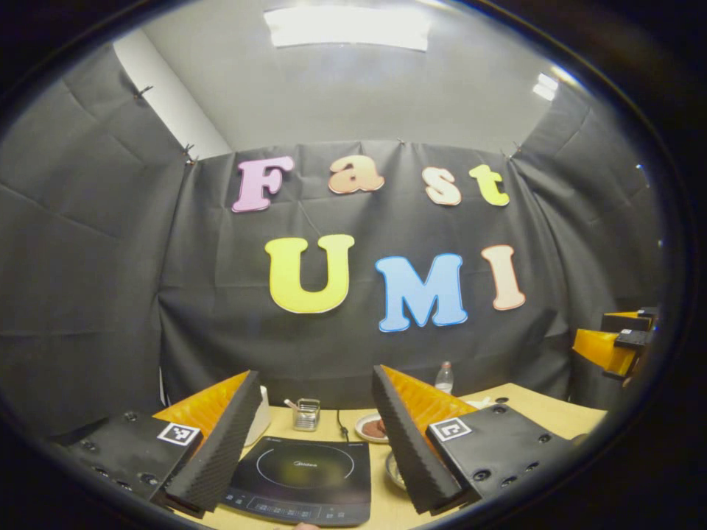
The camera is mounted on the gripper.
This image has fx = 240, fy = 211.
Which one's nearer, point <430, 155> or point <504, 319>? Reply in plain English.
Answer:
In the comparison between point <430, 155> and point <504, 319>, the closer to the camera is point <504, 319>.
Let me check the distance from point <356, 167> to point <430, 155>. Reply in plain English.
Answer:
As the crow flies, point <356, 167> to point <430, 155> is 46.1 cm.
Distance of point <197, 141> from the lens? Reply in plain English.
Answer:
The scene depth at point <197, 141> is 155.3 cm.
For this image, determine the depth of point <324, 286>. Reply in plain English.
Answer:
From the lens, point <324, 286> is about 90.5 cm away.
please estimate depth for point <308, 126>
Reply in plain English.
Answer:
The photo places point <308, 126> at a depth of 217.9 cm.
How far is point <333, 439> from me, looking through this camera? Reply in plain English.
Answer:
Point <333, 439> has a depth from the camera of 54.1 cm.
